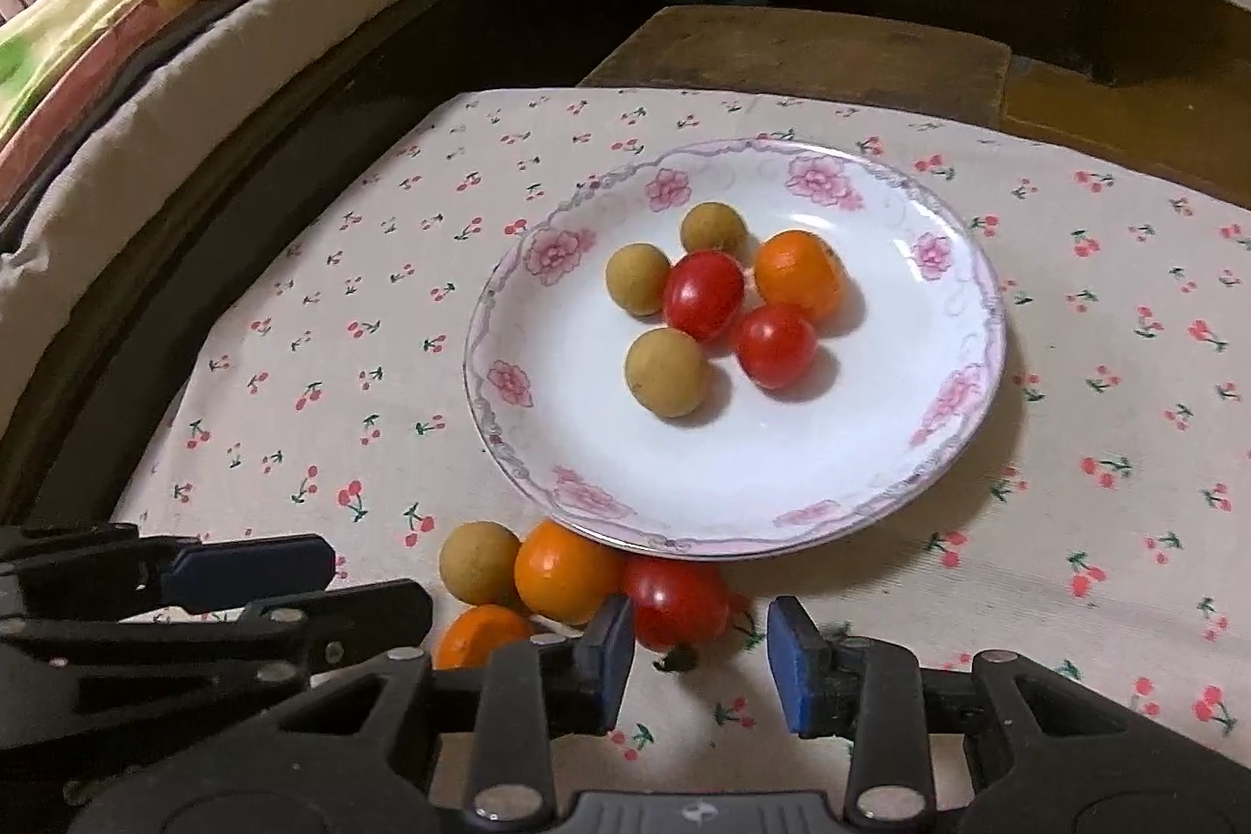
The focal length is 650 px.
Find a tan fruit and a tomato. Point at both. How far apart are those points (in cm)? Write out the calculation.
Tan fruit: pixel (478, 561), depth ≈ 19.6 cm
Tomato: pixel (675, 594), depth ≈ 17.9 cm
Difference in the image plane ≈ 6.3 cm
Depth difference = 19.6 - 17.9 = 1.7 cm
Straight-line distance = √(difference in the image plane² + depth difference²) = √(6.3² + 1.7²) = 6.5 cm
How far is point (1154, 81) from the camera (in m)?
0.736
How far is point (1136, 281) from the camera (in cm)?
23.2
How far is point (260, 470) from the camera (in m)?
0.257
